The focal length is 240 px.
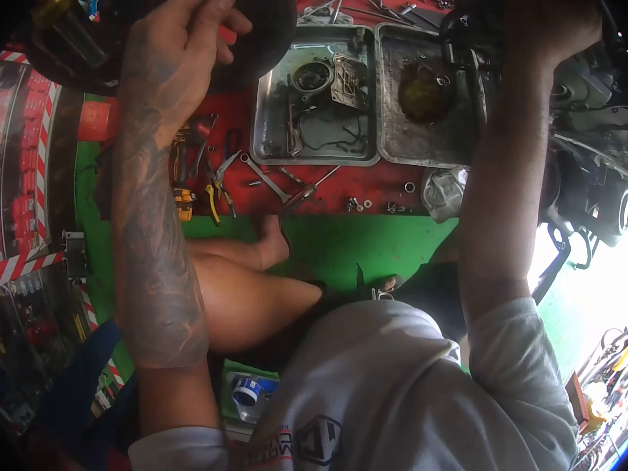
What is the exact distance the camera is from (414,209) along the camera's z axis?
540mm

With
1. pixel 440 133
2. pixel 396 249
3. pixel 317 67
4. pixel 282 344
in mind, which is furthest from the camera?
pixel 396 249

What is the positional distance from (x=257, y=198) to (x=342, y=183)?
0.672ft

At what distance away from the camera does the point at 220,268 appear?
0.981 ft

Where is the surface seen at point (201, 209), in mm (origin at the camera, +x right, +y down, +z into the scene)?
(-303, -69, 593)

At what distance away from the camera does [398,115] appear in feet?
1.63

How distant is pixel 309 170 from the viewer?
547 mm

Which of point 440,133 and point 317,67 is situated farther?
point 440,133

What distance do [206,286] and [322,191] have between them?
364 mm

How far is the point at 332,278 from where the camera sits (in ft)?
2.52

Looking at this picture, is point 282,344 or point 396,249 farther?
point 396,249

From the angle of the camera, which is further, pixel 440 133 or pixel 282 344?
pixel 440 133

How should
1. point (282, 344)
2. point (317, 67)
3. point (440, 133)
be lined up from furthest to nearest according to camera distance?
point (440, 133) → point (317, 67) → point (282, 344)

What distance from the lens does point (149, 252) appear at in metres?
0.15

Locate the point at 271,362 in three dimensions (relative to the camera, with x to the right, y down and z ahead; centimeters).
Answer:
(-7.0, 20.3, 34.4)

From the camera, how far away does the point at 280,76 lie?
499 millimetres

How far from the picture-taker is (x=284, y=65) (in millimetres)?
503

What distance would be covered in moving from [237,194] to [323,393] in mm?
488

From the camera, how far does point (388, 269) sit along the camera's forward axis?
722mm

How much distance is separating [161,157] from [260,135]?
1.383 feet

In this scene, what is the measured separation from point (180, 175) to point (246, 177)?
0.554 feet

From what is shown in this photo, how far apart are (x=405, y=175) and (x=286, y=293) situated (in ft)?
1.26

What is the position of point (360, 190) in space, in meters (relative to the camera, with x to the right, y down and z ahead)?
(0.109, -0.105, 0.551)
